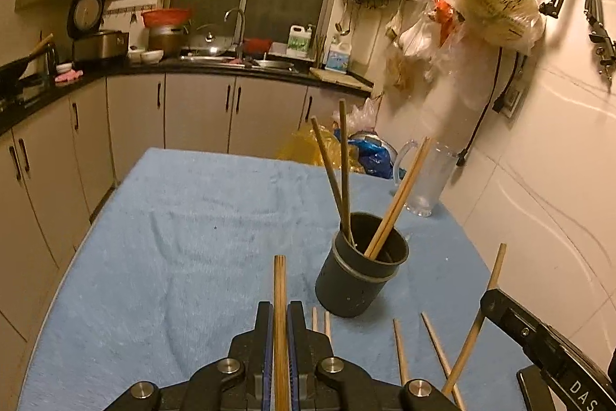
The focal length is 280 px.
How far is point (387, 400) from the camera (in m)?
0.066
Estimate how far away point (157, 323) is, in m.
0.269
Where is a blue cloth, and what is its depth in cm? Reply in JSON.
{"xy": [172, 271], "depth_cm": 32.6}
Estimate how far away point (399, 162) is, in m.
0.540
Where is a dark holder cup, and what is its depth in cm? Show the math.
Location: (350, 282)
Opposite edges: (331, 246), (383, 287)
Apparent span = √((383 − 331)² + (287 − 246)²) = 66 px
Physical span ≈ 7.1 cm
Depth = focal length × physical span / apparent span = 280 × 7.1 / 66 = 30.1 cm
